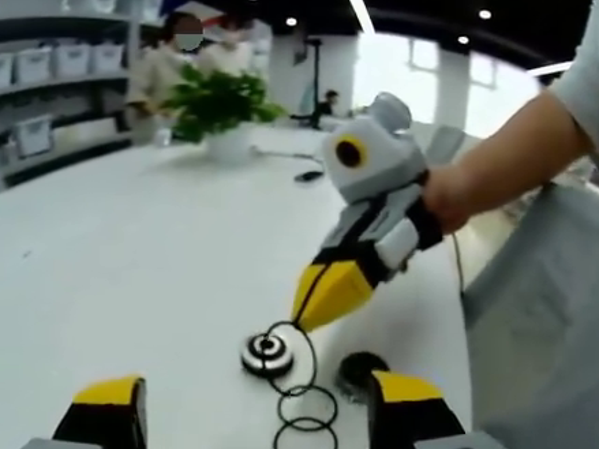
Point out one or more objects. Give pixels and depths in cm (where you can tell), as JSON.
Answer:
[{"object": "rings", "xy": [304, 426]}, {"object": "wheel", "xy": [268, 350], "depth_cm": 20.7}]

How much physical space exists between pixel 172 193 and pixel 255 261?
0.322 meters

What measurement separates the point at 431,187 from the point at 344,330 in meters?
0.151

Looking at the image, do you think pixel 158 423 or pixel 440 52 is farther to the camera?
pixel 440 52

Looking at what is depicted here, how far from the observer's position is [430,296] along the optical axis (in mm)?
322

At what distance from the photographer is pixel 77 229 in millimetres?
382

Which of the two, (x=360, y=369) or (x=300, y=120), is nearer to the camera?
(x=360, y=369)

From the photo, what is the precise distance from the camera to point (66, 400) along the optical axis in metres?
0.135

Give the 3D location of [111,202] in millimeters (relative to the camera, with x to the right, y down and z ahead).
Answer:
(-380, -51, 503)

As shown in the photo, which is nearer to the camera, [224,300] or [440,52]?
[224,300]

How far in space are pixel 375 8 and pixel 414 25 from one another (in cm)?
83.6

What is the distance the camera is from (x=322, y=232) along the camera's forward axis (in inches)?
17.73

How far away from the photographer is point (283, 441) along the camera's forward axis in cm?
15.3

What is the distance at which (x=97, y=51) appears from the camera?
1.508 metres

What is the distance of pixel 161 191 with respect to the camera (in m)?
0.571

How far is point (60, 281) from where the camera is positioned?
260 millimetres

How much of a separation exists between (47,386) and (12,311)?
134 mm

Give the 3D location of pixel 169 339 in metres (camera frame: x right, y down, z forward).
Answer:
(-0.111, 0.100, 0.222)
